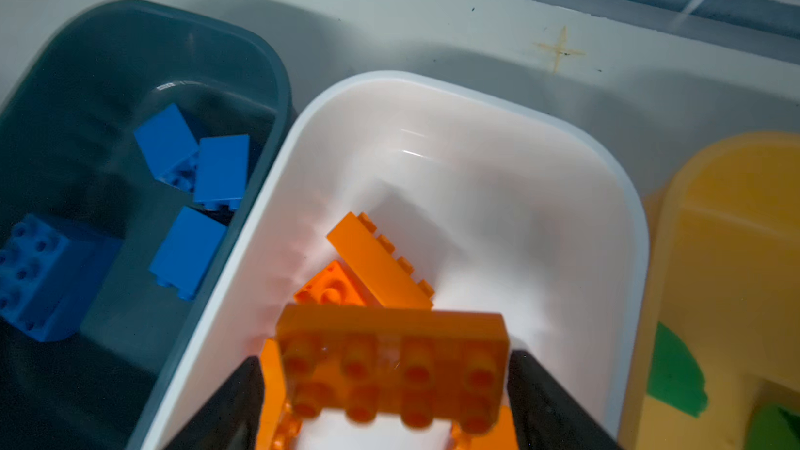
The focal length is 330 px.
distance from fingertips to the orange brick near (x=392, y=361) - 1.5cm
